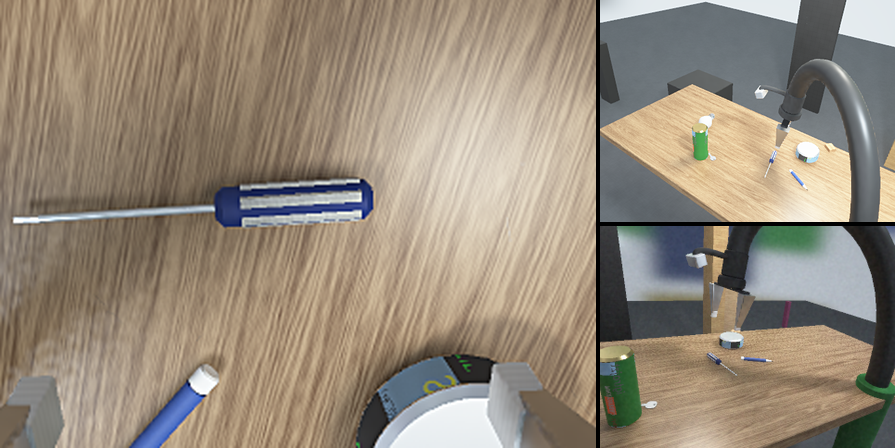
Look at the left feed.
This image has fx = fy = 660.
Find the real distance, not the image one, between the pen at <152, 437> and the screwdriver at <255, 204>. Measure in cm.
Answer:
11.4 centimeters
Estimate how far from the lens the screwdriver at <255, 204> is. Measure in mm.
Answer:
251 millimeters
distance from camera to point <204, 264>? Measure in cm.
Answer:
27.3 centimeters
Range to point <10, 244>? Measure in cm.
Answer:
26.4 centimeters
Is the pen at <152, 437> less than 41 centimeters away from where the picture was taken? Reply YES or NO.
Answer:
YES
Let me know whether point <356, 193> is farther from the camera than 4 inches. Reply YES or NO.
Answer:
YES
